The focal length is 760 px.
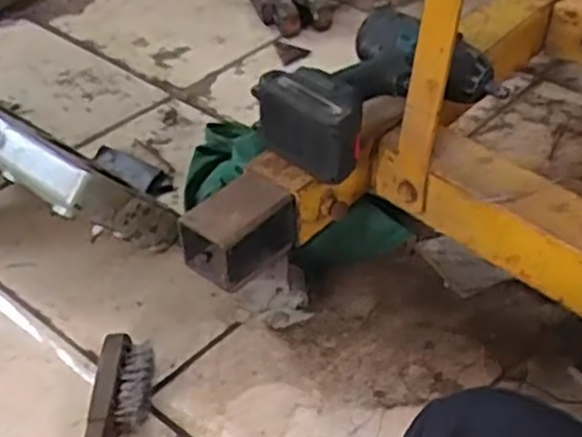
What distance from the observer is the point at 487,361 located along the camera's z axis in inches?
31.17

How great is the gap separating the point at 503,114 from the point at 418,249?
0.312 metres

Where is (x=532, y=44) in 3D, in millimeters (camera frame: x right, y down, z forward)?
(322, -229, 1031)

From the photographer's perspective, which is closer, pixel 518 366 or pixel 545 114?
pixel 518 366

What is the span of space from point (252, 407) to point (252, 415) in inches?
0.44

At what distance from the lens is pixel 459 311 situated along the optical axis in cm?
84.8

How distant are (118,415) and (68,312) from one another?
18.2cm

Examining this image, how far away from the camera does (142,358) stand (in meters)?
0.754

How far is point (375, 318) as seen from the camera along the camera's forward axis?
0.840 m

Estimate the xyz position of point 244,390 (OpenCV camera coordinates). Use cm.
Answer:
(-4.7, 17.6, 76.7)

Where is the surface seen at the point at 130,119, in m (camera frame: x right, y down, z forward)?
(-0.231, -0.140, 1.145)

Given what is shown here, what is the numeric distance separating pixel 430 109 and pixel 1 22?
873 millimetres

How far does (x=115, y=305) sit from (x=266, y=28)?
0.616m

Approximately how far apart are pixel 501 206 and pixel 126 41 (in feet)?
2.641

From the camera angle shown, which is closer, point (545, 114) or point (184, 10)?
point (545, 114)

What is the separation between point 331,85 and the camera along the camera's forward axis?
0.738m

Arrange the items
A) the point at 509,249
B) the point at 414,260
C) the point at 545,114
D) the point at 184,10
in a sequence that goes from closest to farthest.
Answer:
the point at 509,249 → the point at 414,260 → the point at 545,114 → the point at 184,10

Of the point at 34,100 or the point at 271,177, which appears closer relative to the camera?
the point at 271,177

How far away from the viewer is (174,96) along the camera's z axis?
1190 mm

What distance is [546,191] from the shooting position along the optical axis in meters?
0.724

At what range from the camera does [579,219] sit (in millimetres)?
694

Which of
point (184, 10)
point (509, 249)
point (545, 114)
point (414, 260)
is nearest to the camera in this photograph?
point (509, 249)

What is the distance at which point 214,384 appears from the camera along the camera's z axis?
77.4cm
